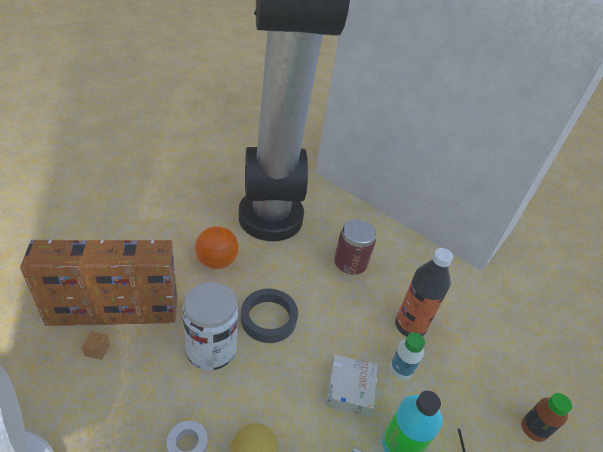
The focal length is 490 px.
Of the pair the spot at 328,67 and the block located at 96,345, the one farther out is the spot at 328,67.
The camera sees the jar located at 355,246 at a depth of 934 millimeters.
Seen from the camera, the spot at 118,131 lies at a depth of 1245 millimeters.
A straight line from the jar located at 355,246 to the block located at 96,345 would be 482 millimeters long.
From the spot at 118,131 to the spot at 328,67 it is 741 millimeters.
